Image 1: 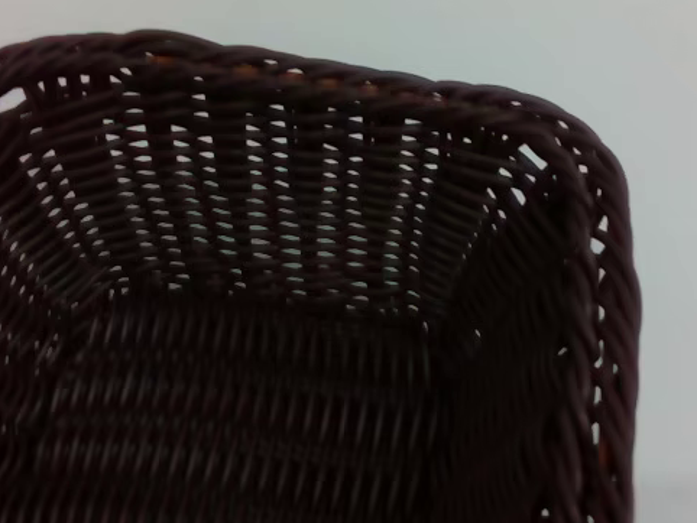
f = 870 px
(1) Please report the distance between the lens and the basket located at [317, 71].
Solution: About 26.3 cm
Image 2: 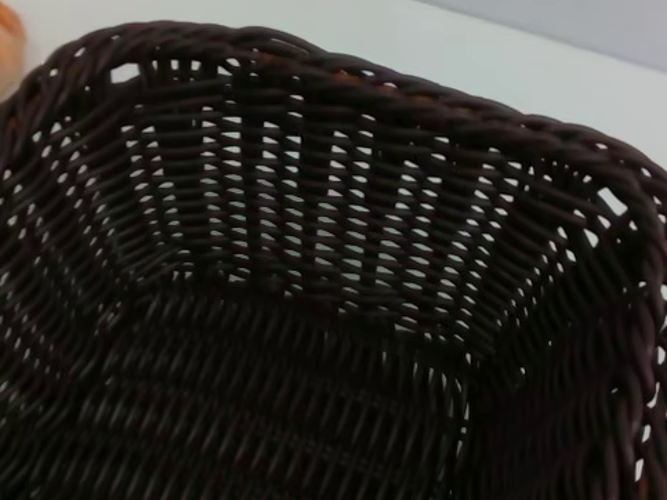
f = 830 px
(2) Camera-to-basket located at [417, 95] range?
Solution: About 26.6 cm
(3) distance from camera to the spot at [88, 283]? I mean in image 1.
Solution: About 33.5 cm
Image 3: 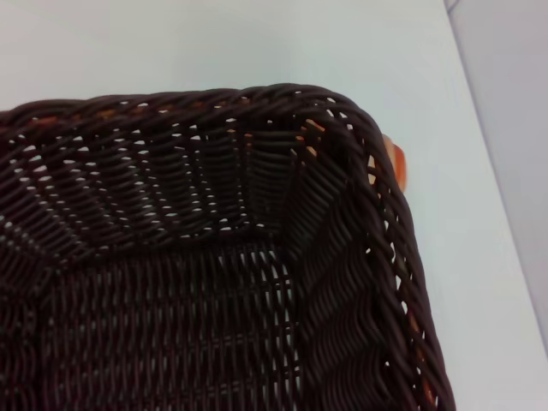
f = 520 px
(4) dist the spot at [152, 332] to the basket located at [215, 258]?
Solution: About 6.5 cm
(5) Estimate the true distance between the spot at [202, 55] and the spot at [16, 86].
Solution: About 14.3 cm
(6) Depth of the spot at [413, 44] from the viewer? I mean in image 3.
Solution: About 53.2 cm
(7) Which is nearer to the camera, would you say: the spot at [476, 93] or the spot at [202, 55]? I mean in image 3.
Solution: The spot at [202, 55]
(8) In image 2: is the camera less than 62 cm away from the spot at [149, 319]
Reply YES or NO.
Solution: YES
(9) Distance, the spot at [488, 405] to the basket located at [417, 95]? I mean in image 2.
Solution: About 11.7 cm
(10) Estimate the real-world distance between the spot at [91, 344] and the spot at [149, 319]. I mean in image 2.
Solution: About 2.5 cm
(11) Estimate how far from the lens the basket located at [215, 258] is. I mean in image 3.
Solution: About 36.7 cm
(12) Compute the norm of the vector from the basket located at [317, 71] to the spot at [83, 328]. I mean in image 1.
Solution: About 14.4 cm
